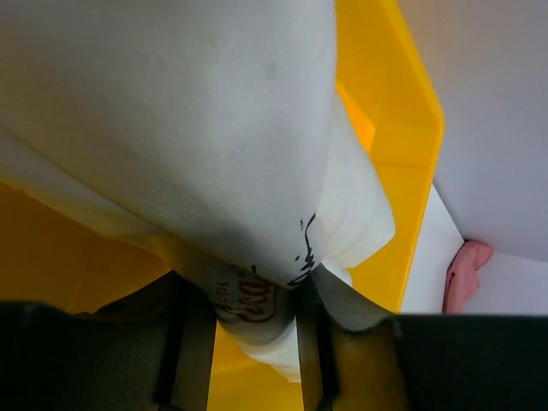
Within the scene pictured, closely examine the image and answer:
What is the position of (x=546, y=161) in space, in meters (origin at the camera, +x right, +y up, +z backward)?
(0.301, 0.051, -0.364)

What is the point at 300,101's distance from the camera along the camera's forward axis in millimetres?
82

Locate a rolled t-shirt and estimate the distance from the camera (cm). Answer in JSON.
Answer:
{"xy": [188, 120], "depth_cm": 6.7}

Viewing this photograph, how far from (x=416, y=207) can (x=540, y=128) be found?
0.15 meters

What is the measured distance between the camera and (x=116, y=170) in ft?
0.23

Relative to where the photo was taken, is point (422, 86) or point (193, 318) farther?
point (422, 86)

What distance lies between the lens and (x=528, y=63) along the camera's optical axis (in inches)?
9.44

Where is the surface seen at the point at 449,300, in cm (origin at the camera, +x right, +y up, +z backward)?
(40.2, -21.2, -75.4)

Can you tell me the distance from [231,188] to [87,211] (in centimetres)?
3.6

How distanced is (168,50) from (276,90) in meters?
0.03

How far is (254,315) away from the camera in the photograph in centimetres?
10.9

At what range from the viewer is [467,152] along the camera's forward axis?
0.40 meters

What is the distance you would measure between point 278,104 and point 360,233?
0.13m

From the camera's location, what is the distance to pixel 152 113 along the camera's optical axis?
6.3 cm

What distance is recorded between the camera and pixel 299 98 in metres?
0.08

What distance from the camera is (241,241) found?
8.4cm

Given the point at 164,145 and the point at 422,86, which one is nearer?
the point at 164,145

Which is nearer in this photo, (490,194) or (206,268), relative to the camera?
(206,268)
